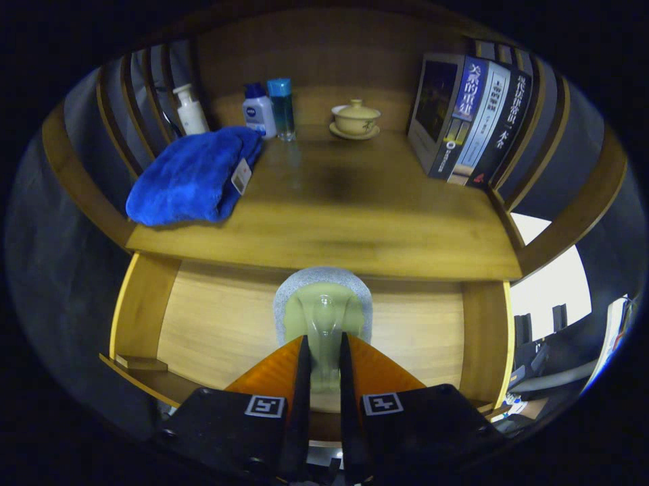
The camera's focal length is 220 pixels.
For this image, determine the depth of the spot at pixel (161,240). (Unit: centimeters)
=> 24.1
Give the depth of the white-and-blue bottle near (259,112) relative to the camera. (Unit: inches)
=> 12.1
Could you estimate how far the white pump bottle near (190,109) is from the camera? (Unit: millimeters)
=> 265
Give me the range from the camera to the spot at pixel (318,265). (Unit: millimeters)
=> 218
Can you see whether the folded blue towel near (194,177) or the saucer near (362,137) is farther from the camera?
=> saucer
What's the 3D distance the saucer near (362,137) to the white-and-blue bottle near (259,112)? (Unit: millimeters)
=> 187
